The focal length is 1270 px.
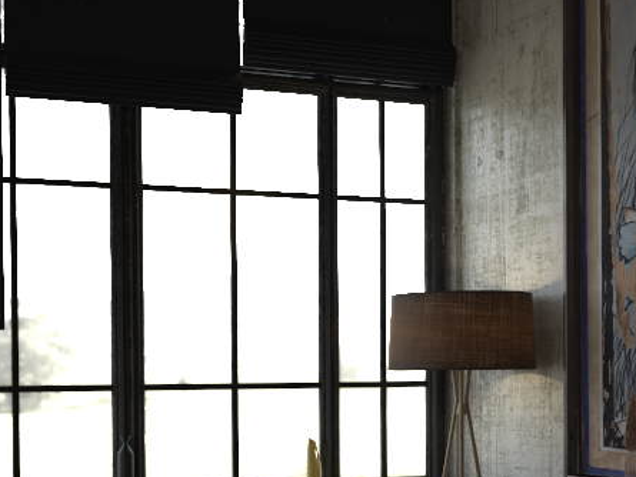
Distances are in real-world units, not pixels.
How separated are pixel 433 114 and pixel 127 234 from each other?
6.50ft

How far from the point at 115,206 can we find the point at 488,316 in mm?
1963

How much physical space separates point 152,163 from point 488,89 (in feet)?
6.27

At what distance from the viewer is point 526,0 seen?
6.90 m

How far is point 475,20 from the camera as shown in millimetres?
7318

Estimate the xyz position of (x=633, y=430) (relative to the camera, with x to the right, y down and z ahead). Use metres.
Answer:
(1.45, 0.88, 5.86)

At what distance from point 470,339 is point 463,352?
71mm

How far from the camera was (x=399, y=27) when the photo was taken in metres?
7.29

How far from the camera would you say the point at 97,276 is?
644 centimetres

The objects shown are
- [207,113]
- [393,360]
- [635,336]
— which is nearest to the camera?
[635,336]

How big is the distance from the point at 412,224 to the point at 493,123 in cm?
72

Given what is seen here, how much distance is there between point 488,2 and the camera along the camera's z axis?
722 centimetres

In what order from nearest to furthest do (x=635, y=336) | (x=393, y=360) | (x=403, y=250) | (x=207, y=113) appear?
(x=635, y=336) < (x=393, y=360) < (x=207, y=113) < (x=403, y=250)

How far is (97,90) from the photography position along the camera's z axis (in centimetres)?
642

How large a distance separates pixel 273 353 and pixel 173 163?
1145mm

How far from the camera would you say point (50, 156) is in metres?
6.39

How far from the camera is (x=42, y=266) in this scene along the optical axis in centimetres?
631

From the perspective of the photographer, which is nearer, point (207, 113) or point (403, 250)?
point (207, 113)

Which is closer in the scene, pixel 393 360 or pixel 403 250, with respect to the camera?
pixel 393 360

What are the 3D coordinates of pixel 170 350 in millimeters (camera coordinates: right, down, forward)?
(-769, 583, 6575)

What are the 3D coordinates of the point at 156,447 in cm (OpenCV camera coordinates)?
(-84, 108, 649)

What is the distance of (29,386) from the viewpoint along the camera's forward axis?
6208 millimetres
